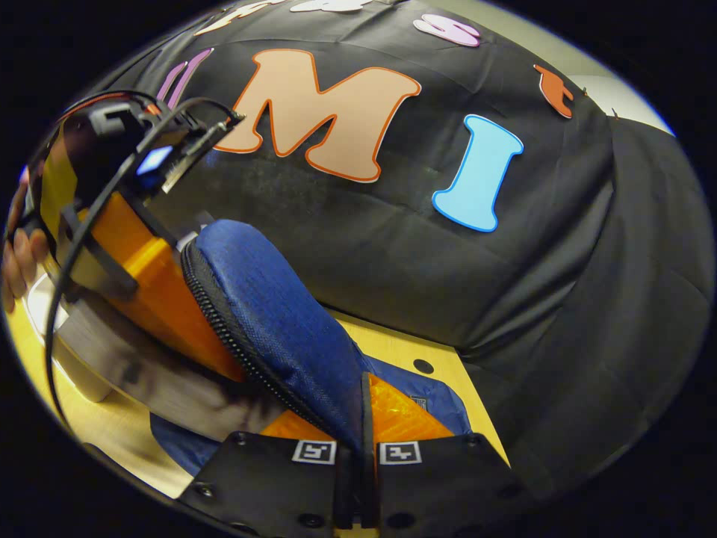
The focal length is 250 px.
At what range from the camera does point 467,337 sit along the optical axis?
55.1 cm

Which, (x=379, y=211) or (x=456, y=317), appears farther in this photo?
(x=456, y=317)

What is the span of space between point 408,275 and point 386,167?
0.806ft

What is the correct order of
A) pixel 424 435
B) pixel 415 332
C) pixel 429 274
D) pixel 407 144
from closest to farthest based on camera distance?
1. pixel 424 435
2. pixel 407 144
3. pixel 429 274
4. pixel 415 332

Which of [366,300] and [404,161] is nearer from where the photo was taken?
[404,161]

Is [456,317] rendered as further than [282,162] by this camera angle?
Yes

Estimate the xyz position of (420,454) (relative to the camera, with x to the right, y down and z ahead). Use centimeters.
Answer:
(2.0, 6.9, 5.4)

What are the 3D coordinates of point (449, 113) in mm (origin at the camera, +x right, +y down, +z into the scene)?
(182, -359, 365)

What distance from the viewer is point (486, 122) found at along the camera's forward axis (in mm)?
370

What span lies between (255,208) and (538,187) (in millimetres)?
627

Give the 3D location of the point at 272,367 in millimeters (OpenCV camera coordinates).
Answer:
(-31, 40, 76)

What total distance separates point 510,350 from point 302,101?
855 millimetres

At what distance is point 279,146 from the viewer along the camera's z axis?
0.38m

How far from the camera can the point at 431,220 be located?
0.44m

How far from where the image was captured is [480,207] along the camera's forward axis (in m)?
0.43

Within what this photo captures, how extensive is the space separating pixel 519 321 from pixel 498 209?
34.4 cm

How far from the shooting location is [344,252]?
47.0cm

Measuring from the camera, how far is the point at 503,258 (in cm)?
46.7

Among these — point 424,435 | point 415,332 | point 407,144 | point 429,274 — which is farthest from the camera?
point 415,332

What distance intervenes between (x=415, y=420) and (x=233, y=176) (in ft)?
1.69

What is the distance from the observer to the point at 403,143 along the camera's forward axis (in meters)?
0.39

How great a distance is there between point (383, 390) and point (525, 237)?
1.710 ft

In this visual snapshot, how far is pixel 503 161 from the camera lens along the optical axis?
39.6cm
